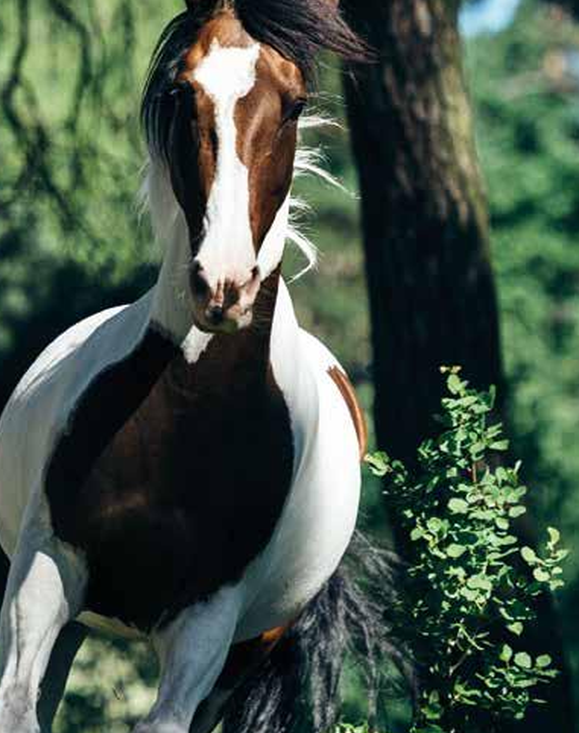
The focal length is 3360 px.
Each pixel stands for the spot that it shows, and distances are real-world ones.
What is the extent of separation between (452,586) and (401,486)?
0.41 m

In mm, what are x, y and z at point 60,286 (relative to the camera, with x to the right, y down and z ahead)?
(-1894, -665, 27741)

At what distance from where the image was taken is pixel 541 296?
60.0 meters

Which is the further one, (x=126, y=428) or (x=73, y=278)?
(x=73, y=278)

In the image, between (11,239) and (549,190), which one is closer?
(11,239)

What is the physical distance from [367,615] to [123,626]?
270cm

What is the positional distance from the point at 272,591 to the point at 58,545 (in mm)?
1284

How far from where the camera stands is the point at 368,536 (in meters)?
12.5

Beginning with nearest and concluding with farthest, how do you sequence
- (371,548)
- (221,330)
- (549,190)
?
(221,330)
(371,548)
(549,190)

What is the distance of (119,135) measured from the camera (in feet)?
75.3

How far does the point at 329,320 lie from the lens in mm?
49818

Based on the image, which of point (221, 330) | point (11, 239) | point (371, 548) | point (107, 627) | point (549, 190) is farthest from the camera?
point (549, 190)

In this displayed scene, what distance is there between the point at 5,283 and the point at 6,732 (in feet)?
66.4

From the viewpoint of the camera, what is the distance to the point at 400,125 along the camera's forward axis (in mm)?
16240

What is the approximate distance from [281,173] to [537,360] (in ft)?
155

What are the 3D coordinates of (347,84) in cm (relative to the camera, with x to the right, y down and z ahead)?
(29, -140, 1670)

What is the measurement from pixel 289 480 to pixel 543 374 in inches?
1779

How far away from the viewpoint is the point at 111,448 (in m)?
8.68

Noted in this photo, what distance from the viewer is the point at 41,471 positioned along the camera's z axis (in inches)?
354

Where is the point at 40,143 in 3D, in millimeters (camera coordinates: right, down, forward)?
(-1549, -1389, 20915)

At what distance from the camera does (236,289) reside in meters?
7.59

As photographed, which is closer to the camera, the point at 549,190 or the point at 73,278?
the point at 73,278

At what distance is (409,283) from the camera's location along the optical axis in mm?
16160
